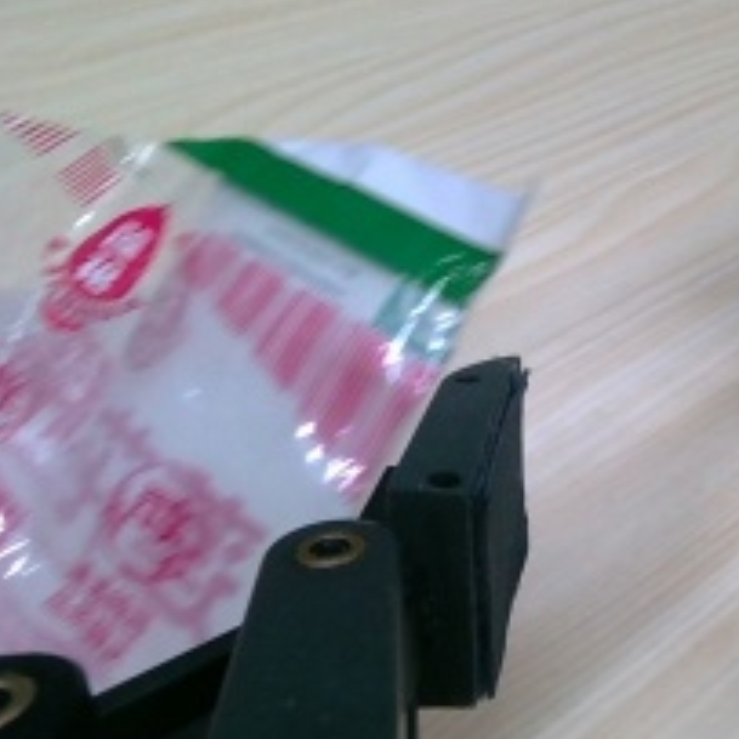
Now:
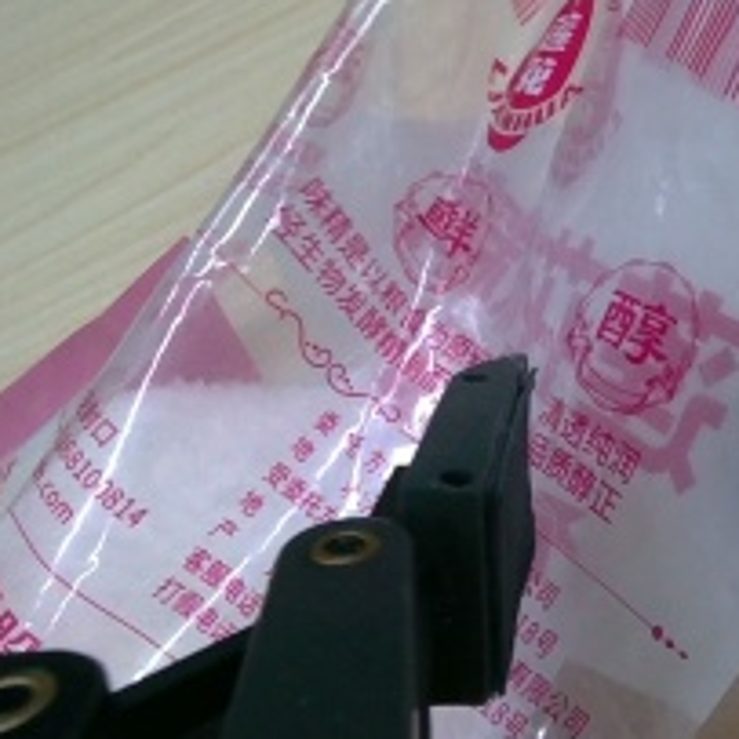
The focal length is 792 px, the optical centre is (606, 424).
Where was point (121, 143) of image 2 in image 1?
out of view
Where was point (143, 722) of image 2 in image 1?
on the gripper
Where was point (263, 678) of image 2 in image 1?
on the gripper
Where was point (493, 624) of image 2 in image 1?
on the gripper
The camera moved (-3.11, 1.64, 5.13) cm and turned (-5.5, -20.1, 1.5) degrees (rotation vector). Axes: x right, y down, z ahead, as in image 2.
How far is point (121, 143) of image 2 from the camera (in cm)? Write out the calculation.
Same point in image 1: out of view, so can't triangulate
Depth by eye ≈ 21.8 cm
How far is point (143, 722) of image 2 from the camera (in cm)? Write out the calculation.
Same point in image 1: it moves with the camera, so can't triangulate
Depth by eye ≈ 6.4 cm
